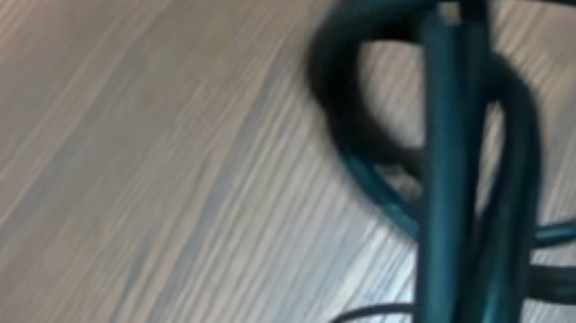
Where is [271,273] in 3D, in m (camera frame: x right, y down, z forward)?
(-0.007, 0.065, 0.440)

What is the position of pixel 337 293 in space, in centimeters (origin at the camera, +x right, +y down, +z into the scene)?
(3.0, 7.6, 42.3)

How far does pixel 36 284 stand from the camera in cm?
48.1

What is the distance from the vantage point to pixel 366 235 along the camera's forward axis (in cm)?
43.2

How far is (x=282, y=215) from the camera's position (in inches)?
17.82

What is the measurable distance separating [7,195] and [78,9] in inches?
5.74

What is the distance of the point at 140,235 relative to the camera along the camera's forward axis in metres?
0.474

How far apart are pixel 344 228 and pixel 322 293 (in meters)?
0.040

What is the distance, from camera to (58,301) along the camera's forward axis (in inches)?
18.55

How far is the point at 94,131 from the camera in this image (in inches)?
20.38

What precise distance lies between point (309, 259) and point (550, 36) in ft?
0.696

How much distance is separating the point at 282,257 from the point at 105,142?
152 mm

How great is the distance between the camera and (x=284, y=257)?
44.1 centimetres

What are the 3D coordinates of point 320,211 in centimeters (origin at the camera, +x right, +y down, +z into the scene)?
(2.1, 3.0, 44.7)

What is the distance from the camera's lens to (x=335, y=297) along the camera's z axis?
1.384ft

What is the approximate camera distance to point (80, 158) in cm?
51.1
